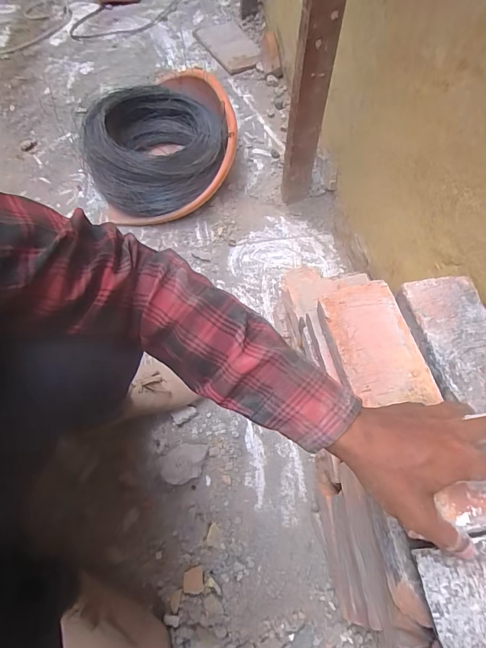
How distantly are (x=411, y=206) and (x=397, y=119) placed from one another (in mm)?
147

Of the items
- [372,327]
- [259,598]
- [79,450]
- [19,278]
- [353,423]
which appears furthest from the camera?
[79,450]

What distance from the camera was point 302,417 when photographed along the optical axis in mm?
277

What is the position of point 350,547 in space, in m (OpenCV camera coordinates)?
(0.133, 0.276, 0.462)

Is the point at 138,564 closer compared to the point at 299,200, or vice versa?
the point at 138,564

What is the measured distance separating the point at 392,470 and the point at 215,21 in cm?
186.3

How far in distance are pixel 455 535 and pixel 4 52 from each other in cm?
199.5

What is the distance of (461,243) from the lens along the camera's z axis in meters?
0.483

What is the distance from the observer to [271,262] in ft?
2.932

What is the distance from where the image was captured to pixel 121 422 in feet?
2.212

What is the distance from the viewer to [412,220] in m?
0.602

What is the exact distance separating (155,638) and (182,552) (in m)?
0.112

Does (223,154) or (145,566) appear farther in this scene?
(223,154)

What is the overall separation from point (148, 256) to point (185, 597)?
0.553 m

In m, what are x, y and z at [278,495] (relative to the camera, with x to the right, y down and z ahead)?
(0.061, 0.294, 0.641)

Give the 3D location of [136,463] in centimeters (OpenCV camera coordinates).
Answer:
(-18.9, 24.8, 66.2)

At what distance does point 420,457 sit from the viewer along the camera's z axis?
0.268 metres

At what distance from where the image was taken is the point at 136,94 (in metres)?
1.034

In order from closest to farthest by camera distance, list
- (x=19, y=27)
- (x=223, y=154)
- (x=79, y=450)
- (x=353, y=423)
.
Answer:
(x=353, y=423)
(x=79, y=450)
(x=223, y=154)
(x=19, y=27)

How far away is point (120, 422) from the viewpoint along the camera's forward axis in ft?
2.209

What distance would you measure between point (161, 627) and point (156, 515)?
151 mm

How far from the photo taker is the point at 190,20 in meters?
1.539

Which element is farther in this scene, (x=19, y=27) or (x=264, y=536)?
(x=19, y=27)
